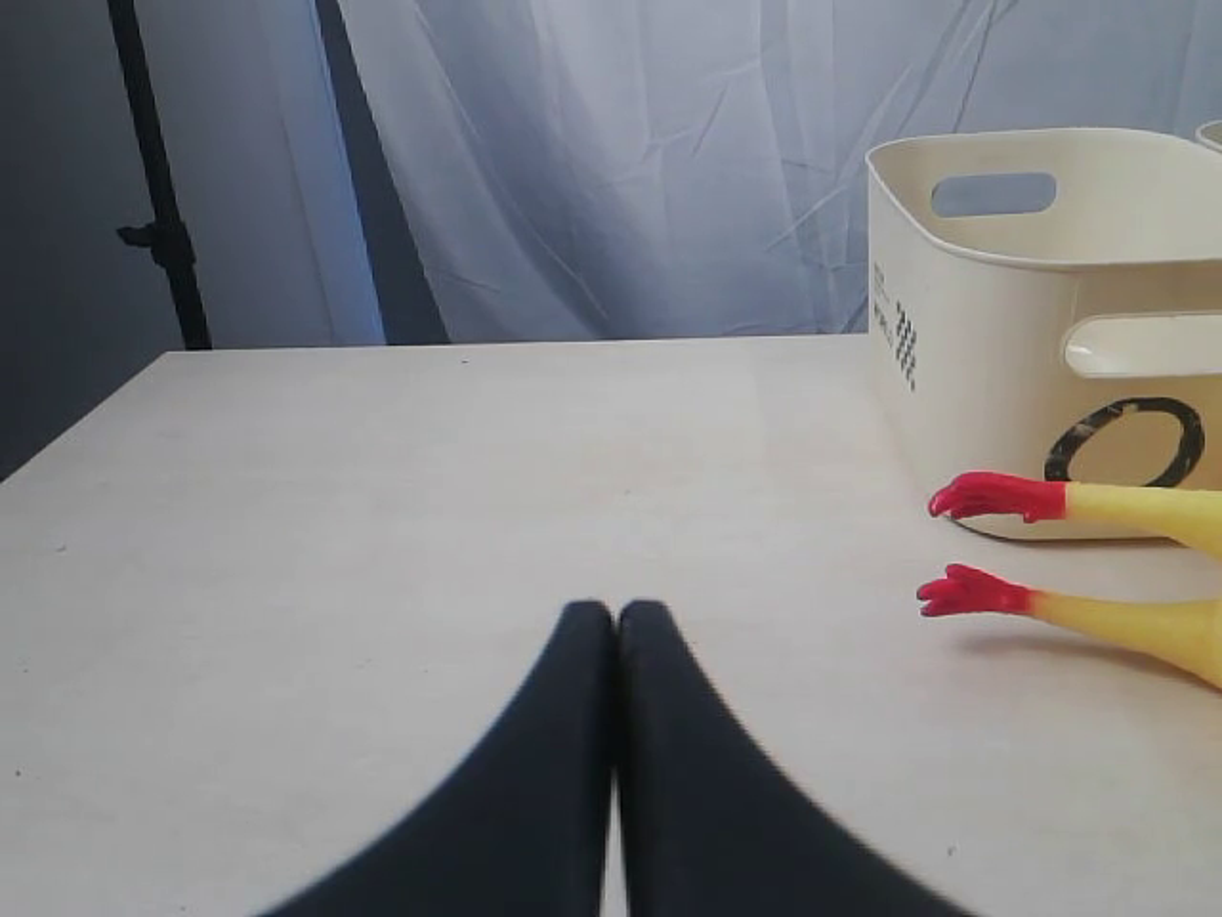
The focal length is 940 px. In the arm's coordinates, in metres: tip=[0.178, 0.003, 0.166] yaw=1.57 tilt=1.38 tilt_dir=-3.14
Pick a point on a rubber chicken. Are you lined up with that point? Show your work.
Rubber chicken: pixel (1177, 631)
Going straight down, the gripper lands: below the picture
Offset right in the picture ≈ 0.201 m
Offset up in the picture ≈ 0.171 m
Picture right, in the arm's axes = (cos(yaw), sin(yaw)) = (cos(1.57), sin(1.57)) = (0.001, 1.000)
Picture up, in the arm's axes = (-sin(yaw), cos(yaw)) = (-1.000, 0.001)
Move = offset right · picture right + offset up · picture up = 0.201 · (0.001, 1.000) + 0.171 · (-1.000, 0.001) = (-0.171, 0.201) m
New position = tip + move = (0.178, 0.003) + (-0.171, 0.201) = (0.007, 0.204) m
Distance to move = √((-0.171)² + 0.201²) = 0.264 m
Lined up (within 0.02 m)? 0.264 ≥ 0.02, so no
